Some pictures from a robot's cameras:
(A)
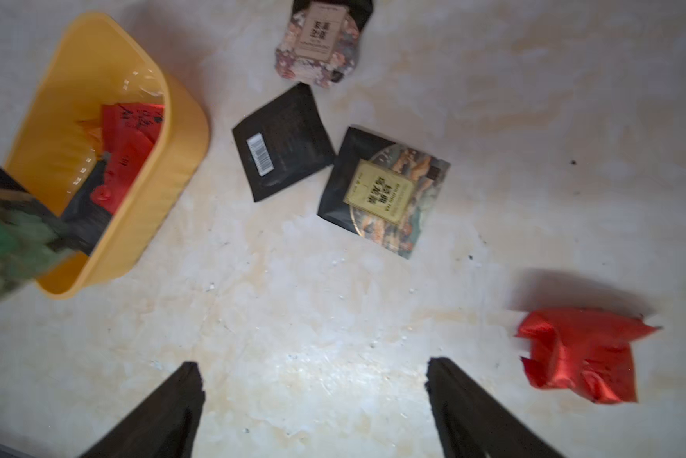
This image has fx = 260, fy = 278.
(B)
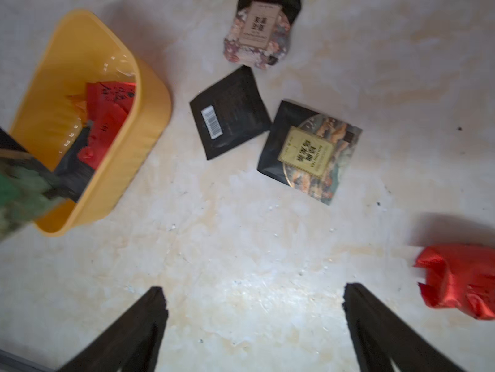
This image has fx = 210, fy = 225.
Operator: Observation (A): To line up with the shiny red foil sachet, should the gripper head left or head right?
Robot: Right.
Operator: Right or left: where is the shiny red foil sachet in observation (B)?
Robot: Right.
